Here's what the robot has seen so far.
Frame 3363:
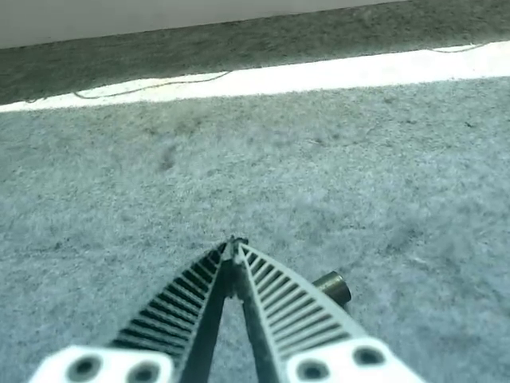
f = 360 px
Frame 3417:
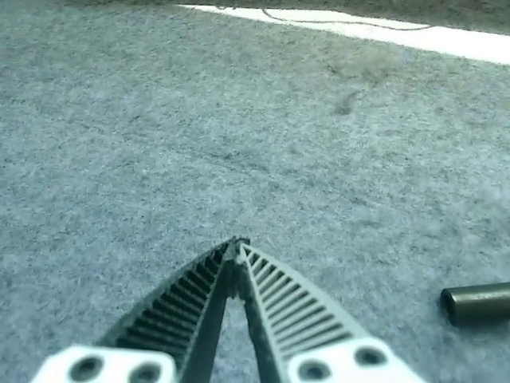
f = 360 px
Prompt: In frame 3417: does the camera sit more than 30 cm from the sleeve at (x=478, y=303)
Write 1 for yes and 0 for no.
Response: 0

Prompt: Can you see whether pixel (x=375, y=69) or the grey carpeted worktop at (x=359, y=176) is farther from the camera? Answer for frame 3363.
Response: pixel (x=375, y=69)

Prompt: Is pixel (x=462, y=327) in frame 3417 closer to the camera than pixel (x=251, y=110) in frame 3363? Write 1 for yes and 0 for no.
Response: 1

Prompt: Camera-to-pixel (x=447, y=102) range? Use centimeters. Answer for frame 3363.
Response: approximately 29.3 cm

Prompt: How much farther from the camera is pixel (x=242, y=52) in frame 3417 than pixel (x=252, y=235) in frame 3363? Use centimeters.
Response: 8.9 cm

